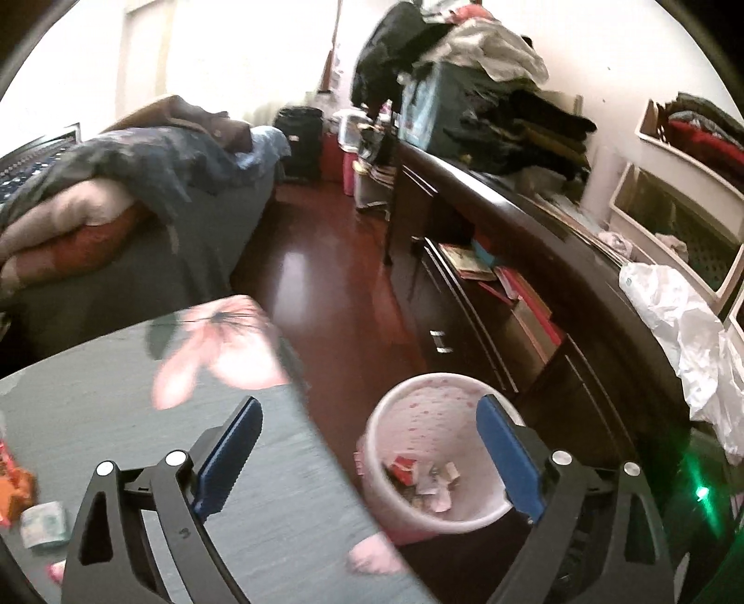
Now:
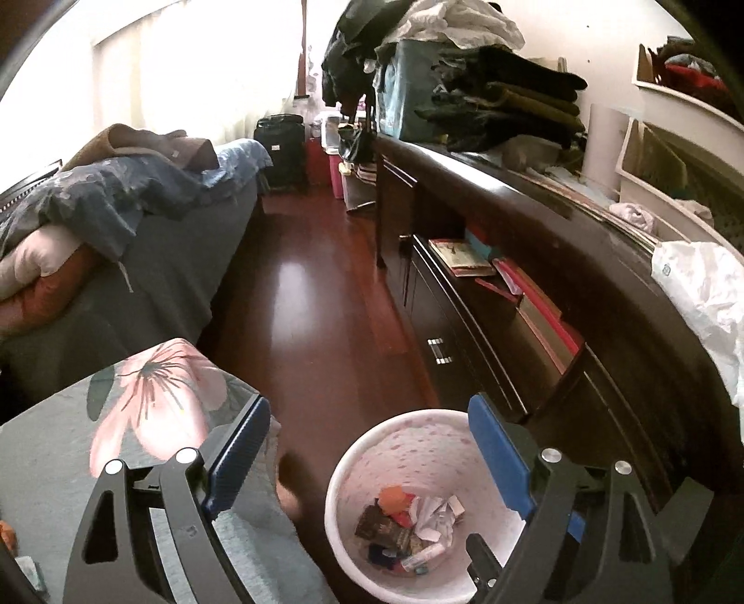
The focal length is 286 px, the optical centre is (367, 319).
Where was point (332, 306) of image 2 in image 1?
[339, 295]
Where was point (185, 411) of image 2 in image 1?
[264, 352]
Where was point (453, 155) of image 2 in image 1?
[473, 174]
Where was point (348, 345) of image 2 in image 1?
[352, 332]
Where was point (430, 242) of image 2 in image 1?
[441, 246]
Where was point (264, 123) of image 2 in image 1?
[285, 113]
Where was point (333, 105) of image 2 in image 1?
[358, 106]
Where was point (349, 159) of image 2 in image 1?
[367, 160]
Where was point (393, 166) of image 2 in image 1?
[415, 174]
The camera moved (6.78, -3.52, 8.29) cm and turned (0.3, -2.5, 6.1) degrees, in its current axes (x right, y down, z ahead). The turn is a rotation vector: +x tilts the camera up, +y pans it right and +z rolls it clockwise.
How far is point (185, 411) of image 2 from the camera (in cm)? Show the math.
Same point in image 1: (264, 352)
Lens distortion: too large to triangulate
Depth by eye ≈ 20.3 cm
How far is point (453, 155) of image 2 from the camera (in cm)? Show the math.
Same point in image 1: (473, 174)
Lens distortion: too large to triangulate
Depth by eye ≈ 51.4 cm
